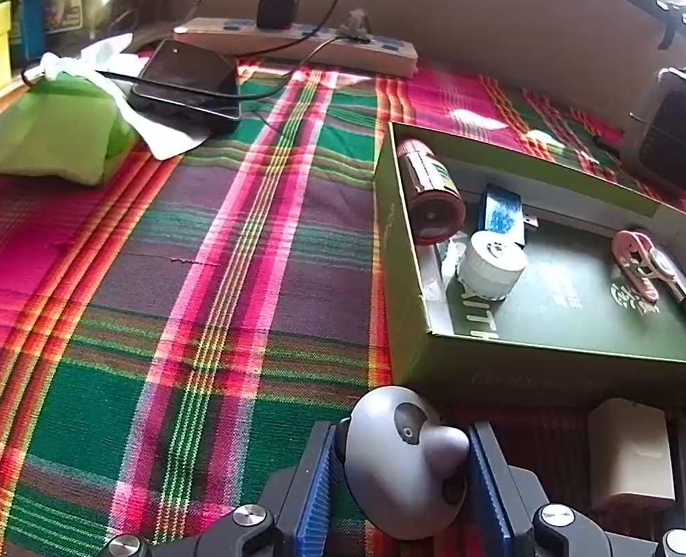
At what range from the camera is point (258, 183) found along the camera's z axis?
0.217m

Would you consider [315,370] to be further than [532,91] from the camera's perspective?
No

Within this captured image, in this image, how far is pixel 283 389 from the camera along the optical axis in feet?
0.443

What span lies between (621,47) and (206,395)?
65.1cm

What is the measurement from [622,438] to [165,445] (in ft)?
0.499

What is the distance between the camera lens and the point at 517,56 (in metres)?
0.493

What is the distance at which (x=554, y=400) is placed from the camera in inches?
5.42

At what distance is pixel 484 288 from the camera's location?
0.571 feet

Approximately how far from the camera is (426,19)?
48.6cm

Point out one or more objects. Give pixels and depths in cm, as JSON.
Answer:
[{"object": "green box", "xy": [400, 270], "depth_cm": 14.8}]

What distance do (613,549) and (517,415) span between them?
0.084 m

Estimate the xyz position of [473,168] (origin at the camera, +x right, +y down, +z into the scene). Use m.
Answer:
(0.073, -0.064, 0.230)

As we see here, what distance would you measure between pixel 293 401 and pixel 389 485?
4.7cm

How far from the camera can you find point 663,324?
0.637ft

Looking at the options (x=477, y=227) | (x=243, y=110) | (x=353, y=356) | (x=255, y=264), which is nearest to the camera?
(x=353, y=356)

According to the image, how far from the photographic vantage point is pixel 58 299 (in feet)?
0.476

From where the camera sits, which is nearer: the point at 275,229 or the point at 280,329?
the point at 280,329

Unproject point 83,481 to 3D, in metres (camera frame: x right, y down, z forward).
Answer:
(-0.081, 0.057, 0.101)
